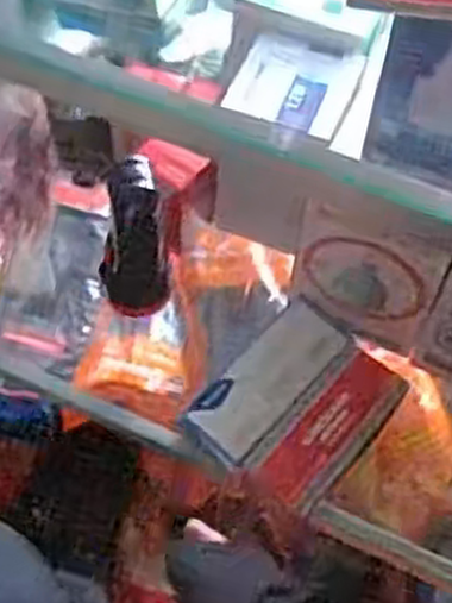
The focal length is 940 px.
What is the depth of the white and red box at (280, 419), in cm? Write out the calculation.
Endpoints: (349, 334), (232, 474)
Actual size ≈ 13.0 cm
Size in the image = √((349 − 232)² + (474 − 334)²) = 182 px
Depth = focal length × actual size ÷ size in the image = 940 × 13.0 ÷ 182 = 67.1 cm
